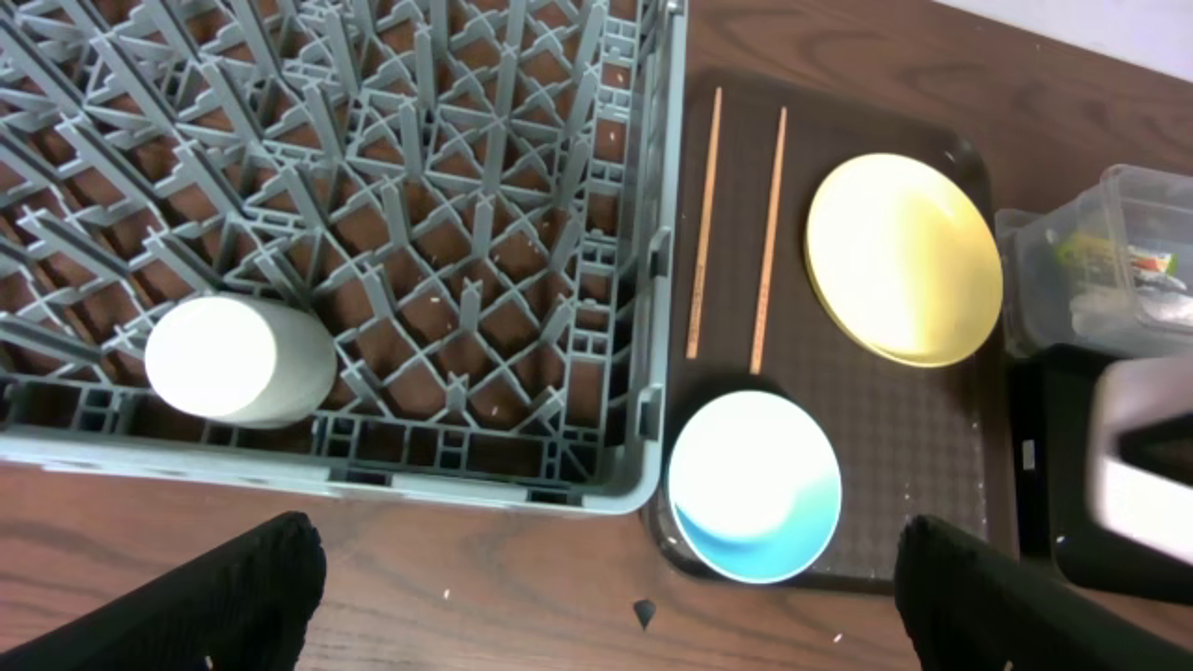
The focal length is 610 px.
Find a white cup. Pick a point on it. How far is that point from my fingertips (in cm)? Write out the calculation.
Where the fingertips would meet: at (595, 550), depth ≈ 9.5 cm
White cup: at (215, 360), depth ≈ 28.2 cm
Forward = object depth − fingertip depth = 28.2 − 9.5 = 18.7 cm
Right of the fingertips ≈ -18.0 cm
Down from the fingertips ≈ -2.2 cm
Distance = √(forward² + right² + down²) = √(18.7² + (-18.0)² + (-2.2)²) = 26.0 cm
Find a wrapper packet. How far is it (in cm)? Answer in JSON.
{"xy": [1123, 263], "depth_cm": 43.6}
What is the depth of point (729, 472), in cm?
43.1
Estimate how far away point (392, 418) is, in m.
0.375
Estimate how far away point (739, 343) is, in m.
0.459
